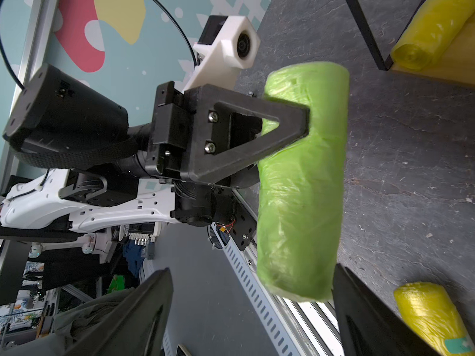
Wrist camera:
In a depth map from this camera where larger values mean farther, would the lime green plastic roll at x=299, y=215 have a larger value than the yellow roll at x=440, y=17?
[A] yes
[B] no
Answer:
[B]
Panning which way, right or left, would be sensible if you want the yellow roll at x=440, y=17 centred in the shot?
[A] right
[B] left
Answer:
[A]
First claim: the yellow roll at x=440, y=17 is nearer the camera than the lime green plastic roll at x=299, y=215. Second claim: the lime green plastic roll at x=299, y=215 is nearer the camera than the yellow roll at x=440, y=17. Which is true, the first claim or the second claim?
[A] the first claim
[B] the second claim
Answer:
[B]
